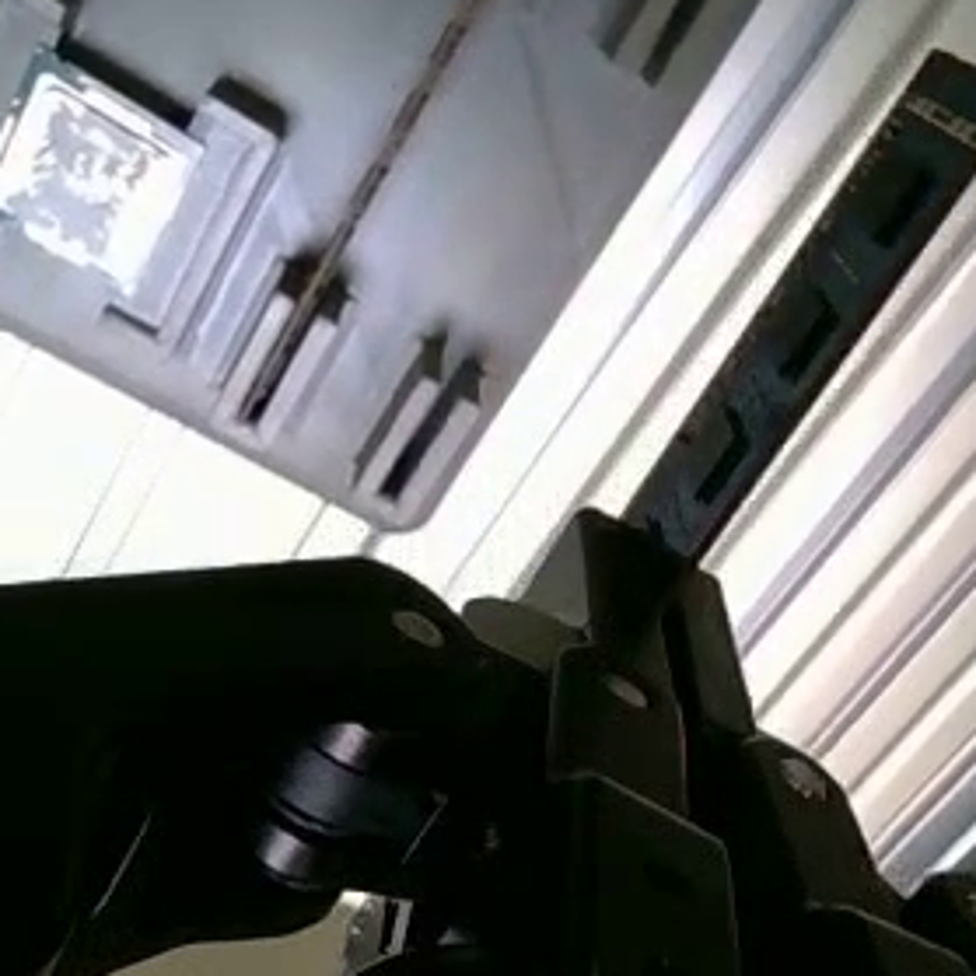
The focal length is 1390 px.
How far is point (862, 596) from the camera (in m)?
0.37
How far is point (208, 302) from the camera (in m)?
0.31
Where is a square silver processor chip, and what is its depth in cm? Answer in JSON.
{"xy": [89, 176], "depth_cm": 28.8}
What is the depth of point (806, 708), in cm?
38.8
